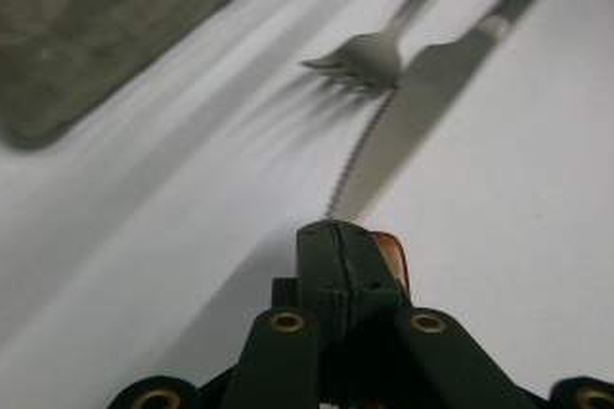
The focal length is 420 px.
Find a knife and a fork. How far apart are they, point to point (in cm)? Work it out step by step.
Knife: pixel (438, 71), depth ≈ 15.5 cm
Fork: pixel (364, 64), depth ≈ 15.0 cm
Gap across the image ≈ 2.9 cm
Depth gap = 15.5 - 15.0 = 0.5 cm
Straight-line distance = √(gap across the image² + depth gap²) = √(2.9² + 0.5²) = 2.9 cm
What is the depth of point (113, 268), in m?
0.108
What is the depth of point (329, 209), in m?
0.125
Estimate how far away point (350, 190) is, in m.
0.129
